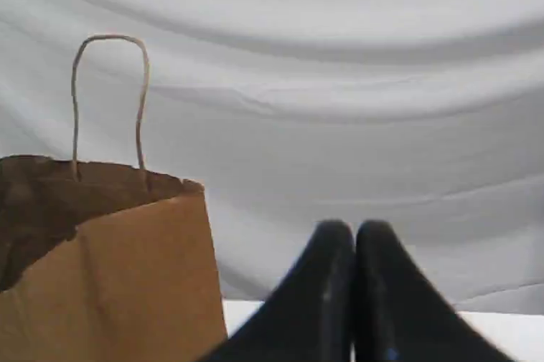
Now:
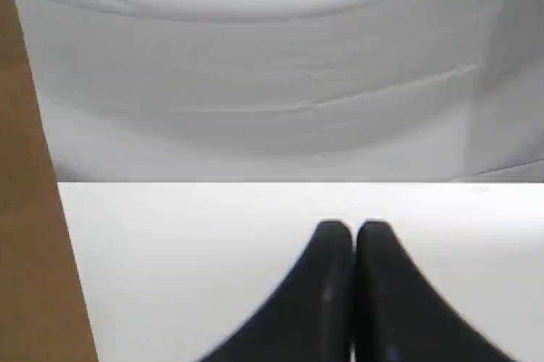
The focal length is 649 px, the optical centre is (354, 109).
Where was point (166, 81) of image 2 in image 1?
[301, 176]
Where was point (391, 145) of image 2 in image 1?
[520, 239]
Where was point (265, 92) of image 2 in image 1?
[394, 186]
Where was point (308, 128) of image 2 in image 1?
[436, 221]
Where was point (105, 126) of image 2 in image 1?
[247, 217]
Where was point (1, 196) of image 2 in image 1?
out of view
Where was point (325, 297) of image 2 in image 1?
on the gripper
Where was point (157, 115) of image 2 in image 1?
[293, 207]
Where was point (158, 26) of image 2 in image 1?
[296, 127]
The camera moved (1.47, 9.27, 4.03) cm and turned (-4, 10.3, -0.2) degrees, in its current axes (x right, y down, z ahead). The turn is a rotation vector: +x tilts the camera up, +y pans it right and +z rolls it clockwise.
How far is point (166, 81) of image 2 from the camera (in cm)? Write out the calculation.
In image 1: (301, 176)
Lens distortion: small
With the camera's turn undone = (301, 176) rotated by (4, -10.3, 0.2) degrees = (181, 131)
Shift in y = 131 - 81 = 50 px
Pixels from centre = 131 - 109 = 22 px
Depth = (focal length * move down - pixels from centre * move ahead) / shift = (649 * 9.27 - 22 * 4.03) / 50 = (6016.23 - 88.66) / 50 = 5927.57 / 50 = 118.6 cm
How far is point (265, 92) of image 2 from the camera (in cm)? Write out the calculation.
In image 1: (394, 186)
Lens distortion: small
With the camera's turn undone = (394, 186) rotated by (4, -10.3, 0.2) degrees = (277, 140)
Shift in y = 140 - 92 = 48 px
Pixels from centre = 140 - 109 = 31 px
Depth = (focal length * move down - pixels from centre * move ahead) / shift = (649 * 9.27 - 31 * 4.03) / 48 = (6016.23 - 124.93) / 48 = 5891.3 / 48 = 122.7 cm
